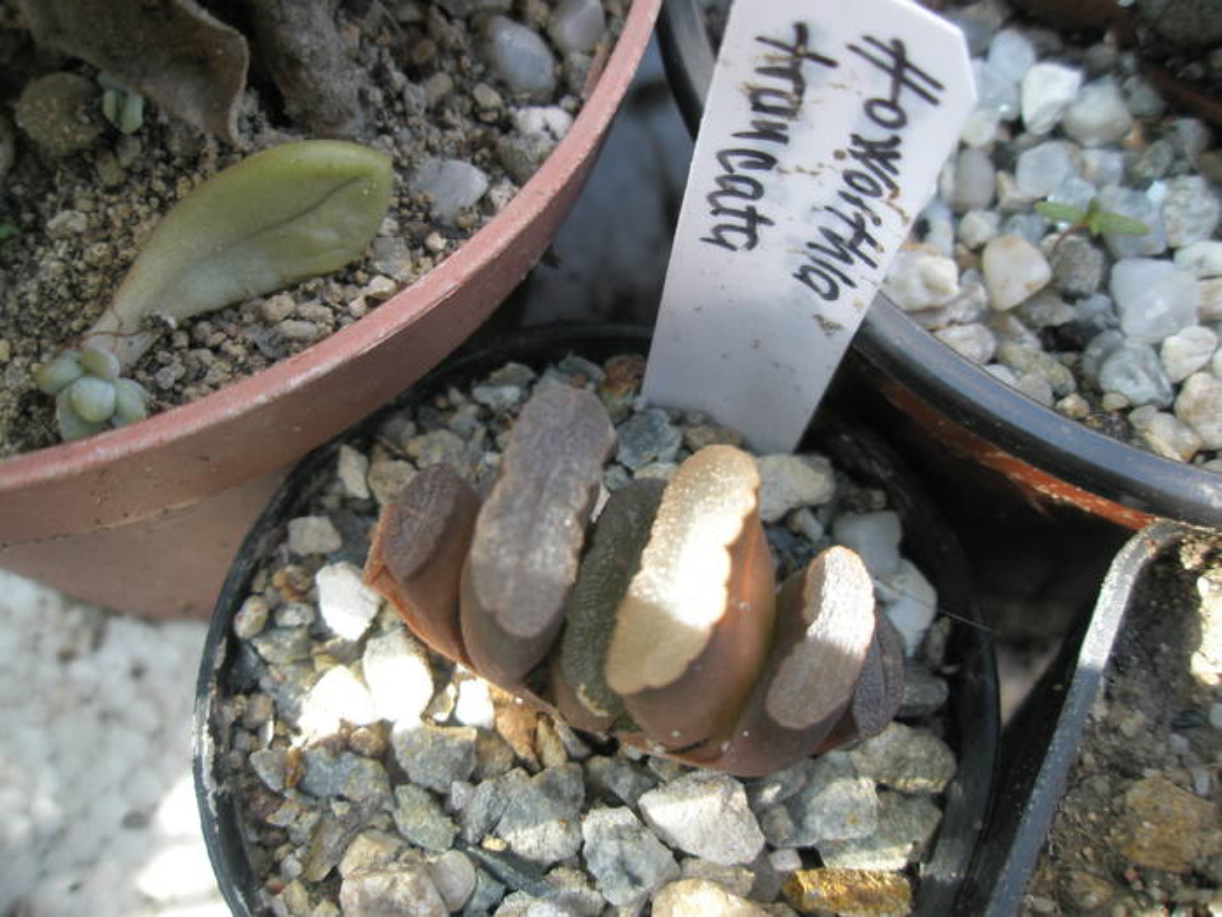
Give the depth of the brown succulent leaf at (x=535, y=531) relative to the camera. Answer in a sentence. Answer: Its depth is about 12 centimeters.
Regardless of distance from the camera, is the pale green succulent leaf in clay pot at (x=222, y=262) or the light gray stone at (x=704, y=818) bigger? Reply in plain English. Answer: Looks like the pale green succulent leaf in clay pot.
